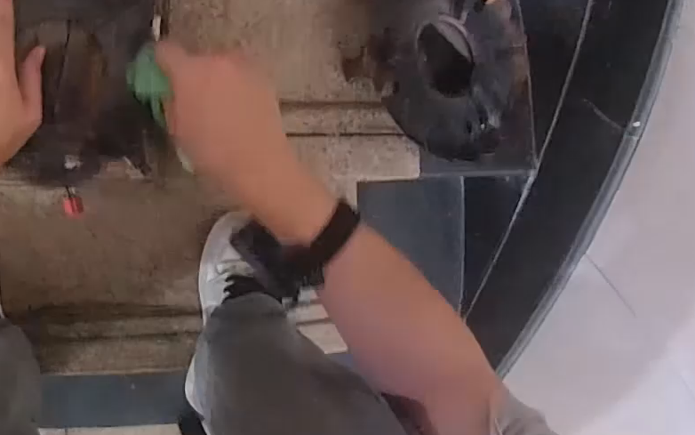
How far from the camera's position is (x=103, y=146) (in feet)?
1.34

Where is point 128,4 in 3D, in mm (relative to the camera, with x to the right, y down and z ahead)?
(-179, -182, 411)

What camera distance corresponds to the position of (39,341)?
610 mm

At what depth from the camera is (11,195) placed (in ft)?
1.87

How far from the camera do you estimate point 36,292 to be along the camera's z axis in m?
0.60

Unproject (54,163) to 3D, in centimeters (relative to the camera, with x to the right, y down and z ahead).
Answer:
(-23.7, -4.3, 39.8)

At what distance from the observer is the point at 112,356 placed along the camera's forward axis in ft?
2.16

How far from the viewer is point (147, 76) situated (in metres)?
0.40

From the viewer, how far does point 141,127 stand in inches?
16.49

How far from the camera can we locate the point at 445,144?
1.913ft

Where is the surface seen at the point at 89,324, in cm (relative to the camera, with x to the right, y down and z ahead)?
(-32.3, 14.5, 63.9)

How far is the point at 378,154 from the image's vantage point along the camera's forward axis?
2.029ft
